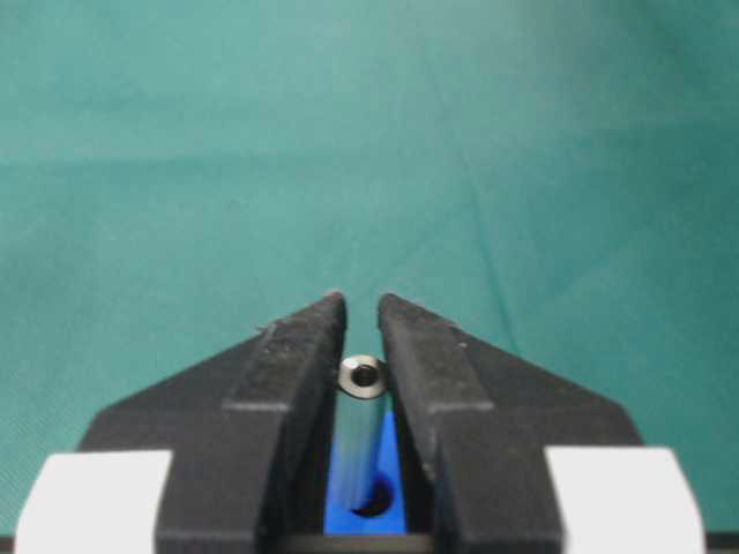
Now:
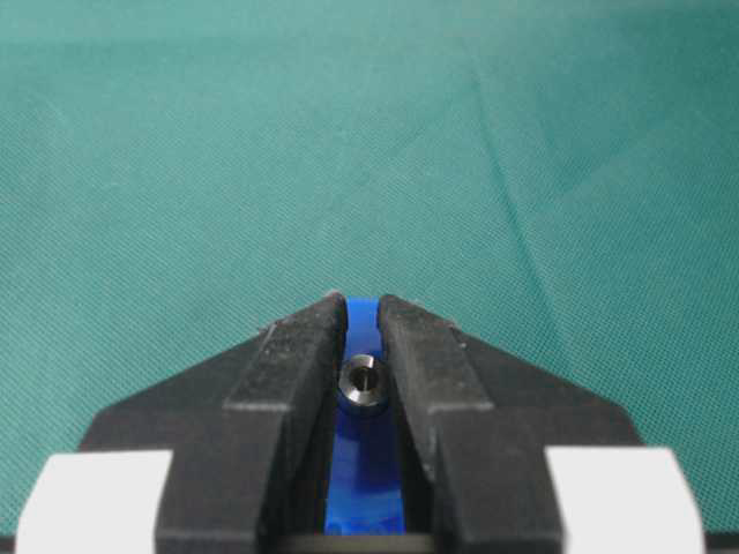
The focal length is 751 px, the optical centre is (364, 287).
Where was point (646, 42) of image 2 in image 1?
[629, 156]
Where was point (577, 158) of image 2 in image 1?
[565, 266]
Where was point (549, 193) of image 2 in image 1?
[539, 299]
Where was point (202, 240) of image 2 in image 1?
[231, 344]
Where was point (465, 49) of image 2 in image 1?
[466, 164]
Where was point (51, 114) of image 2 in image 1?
[100, 229]
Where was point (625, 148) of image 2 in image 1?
[608, 256]
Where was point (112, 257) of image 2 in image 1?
[152, 360]
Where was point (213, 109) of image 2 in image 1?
[241, 222]
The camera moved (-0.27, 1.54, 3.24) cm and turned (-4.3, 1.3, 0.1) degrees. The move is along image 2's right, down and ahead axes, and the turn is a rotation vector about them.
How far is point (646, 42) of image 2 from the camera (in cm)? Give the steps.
Match in image 1: (629, 156)
Lens distortion: small
With the camera's turn undone = (629, 156) rotated by (4.3, -1.3, -0.1) degrees = (614, 98)
Disparity in y = 98 - 42 = 56 px
Pixels from centre = 98 - 287 = -189 px
Depth = (focal length * move down - pixels from centre * move ahead) / disparity = (751 * 1.54 - (-189) * 3.24) / 56 = (1156.54 - (-612.36)) / 56 = 1768.9 / 56 = 31.6 cm
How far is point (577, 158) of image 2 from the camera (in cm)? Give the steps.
Match in image 1: (565, 266)
Lens distortion: small
With the camera's turn undone = (565, 266) rotated by (4.3, -1.3, -0.1) degrees = (548, 209)
Disparity in y = 209 - 158 = 51 px
Pixels from centre = 209 - 287 = -78 px
Depth = (focal length * move down - pixels from centre * move ahead) / disparity = (751 * 1.54 - (-78) * 3.24) / 51 = (1156.54 - (-252.72)) / 51 = 1409.26 / 51 = 27.6 cm
